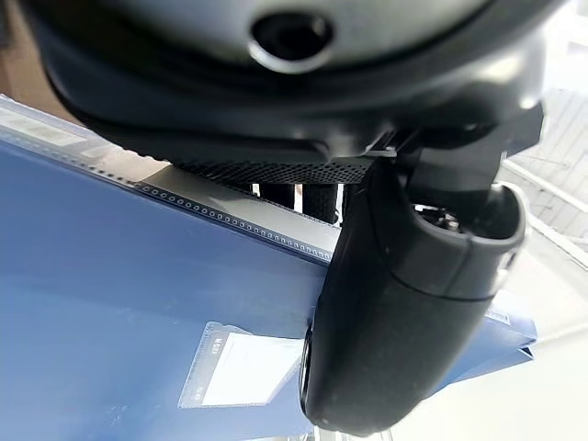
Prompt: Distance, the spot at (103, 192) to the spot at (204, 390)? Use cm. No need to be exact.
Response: Straight-line distance, the spot at (103, 192) to the spot at (204, 390): 12 centimetres.

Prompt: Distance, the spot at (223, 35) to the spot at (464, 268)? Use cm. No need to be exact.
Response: Straight-line distance, the spot at (223, 35) to the spot at (464, 268): 6 centimetres.

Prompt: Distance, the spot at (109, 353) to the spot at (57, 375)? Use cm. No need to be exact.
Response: Straight-line distance, the spot at (109, 353) to the spot at (57, 375): 3 centimetres.

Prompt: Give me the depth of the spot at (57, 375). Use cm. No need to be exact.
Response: The spot at (57, 375) sits 12 centimetres from the camera.

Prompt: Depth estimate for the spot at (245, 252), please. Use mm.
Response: The spot at (245, 252) sits 94 millimetres from the camera.

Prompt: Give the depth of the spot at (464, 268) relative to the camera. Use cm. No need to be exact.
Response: The camera sees the spot at (464, 268) at a depth of 6 centimetres.

